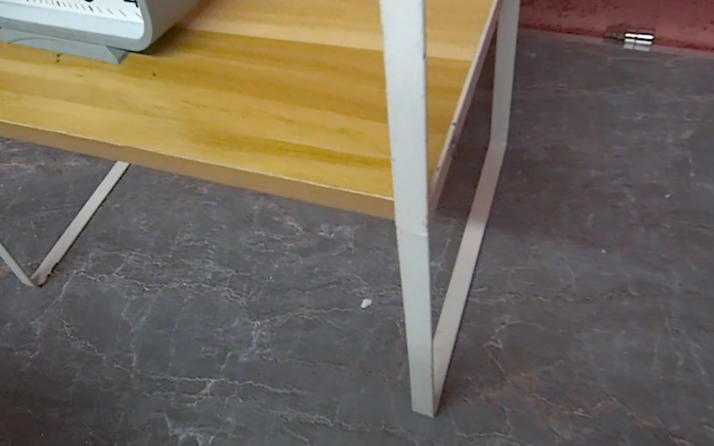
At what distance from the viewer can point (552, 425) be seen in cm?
33.7

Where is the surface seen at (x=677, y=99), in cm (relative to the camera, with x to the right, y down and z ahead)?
(23.3, -8.5, 47.5)

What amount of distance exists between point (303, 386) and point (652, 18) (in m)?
0.409

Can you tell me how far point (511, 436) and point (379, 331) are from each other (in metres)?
0.091

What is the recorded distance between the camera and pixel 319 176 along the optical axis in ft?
0.765

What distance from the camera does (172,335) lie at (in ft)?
1.269

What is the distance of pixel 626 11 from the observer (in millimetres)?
538

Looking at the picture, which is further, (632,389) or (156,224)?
(156,224)

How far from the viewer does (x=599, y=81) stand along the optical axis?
494mm

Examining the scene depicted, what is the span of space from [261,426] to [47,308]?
0.582 ft

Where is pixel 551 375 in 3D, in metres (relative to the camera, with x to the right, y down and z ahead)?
(0.106, 0.078, 0.354)

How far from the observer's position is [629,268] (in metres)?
0.392

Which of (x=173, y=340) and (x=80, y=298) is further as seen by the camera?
(x=80, y=298)

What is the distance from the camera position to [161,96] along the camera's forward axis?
0.273 metres

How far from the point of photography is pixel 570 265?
15.61 inches

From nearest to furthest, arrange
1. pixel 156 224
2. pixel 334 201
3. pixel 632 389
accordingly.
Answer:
pixel 334 201 < pixel 632 389 < pixel 156 224

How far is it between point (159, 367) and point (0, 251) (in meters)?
0.130

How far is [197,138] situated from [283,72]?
50mm

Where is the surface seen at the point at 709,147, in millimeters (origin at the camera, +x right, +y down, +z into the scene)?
(238, -49, 444)

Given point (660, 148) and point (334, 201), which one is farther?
point (660, 148)

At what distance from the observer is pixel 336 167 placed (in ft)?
0.771

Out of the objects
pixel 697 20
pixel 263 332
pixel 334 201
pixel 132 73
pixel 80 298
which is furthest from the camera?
pixel 697 20

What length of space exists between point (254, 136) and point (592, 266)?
24.2 cm
